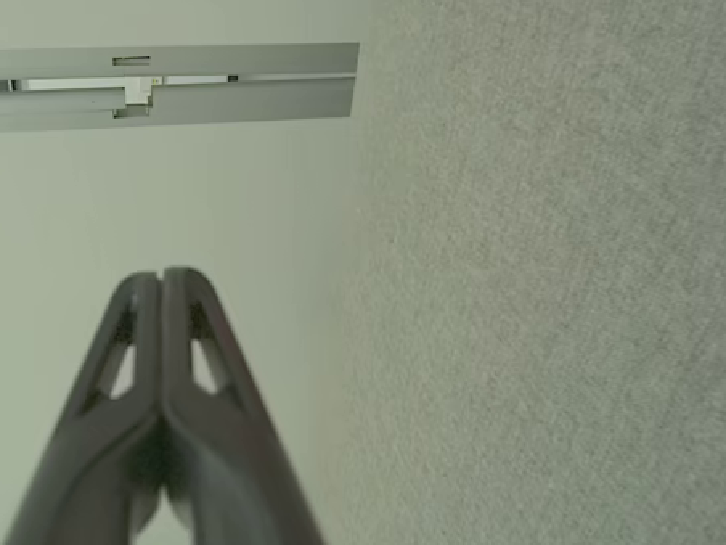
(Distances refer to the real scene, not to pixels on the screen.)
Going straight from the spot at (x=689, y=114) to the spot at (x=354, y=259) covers 252 mm.
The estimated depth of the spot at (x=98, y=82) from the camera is 715 mm.
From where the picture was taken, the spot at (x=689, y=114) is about 204 mm away.
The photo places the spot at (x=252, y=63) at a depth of 749 mm.
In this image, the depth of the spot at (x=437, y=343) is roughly 336 mm.
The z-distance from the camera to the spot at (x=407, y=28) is 359 mm.
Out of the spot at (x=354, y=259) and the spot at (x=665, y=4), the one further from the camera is the spot at (x=354, y=259).
